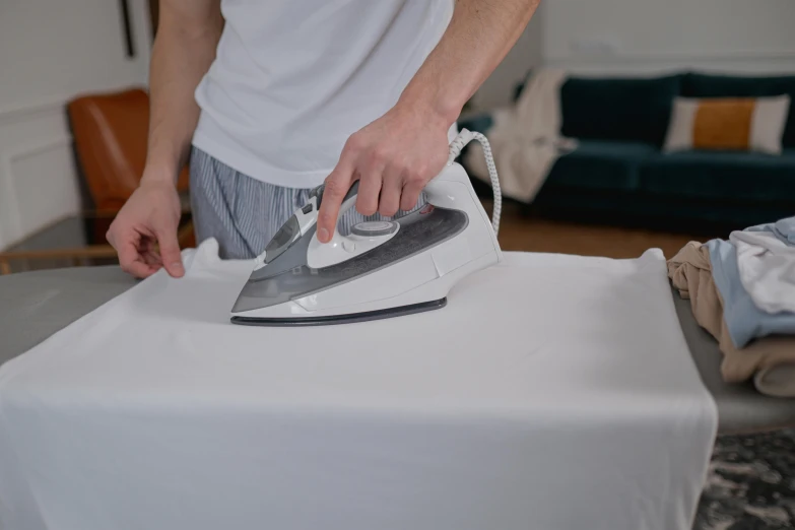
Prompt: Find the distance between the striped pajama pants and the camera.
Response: Depth: 1.63 metres.

